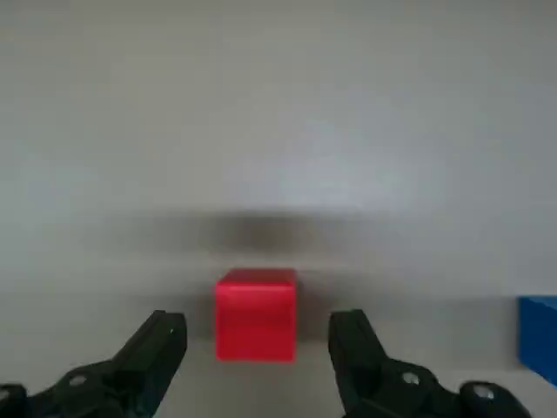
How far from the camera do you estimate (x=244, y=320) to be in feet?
0.662

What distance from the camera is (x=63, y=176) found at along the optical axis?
25.6cm

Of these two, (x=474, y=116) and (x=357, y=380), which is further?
(x=474, y=116)

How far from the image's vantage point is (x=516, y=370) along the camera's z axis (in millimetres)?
243

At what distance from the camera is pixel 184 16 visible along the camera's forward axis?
0.822 ft

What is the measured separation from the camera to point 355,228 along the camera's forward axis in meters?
0.247

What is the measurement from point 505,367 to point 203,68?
31.3 centimetres

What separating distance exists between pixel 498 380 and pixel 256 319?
0.618 feet

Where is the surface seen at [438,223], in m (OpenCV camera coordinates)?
(0.115, 0.008, 0.245)

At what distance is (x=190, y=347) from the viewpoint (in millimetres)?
254

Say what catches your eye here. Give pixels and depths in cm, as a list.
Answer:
- red block [255,316]: 20.1 cm

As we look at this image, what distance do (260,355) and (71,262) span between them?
0.165m

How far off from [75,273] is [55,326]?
4.5cm

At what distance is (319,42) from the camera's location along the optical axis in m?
0.247

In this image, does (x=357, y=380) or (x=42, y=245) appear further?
(x=42, y=245)

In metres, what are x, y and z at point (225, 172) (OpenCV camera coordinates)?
(-0.041, -0.030, 0.251)

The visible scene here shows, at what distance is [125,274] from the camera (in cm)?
25.5
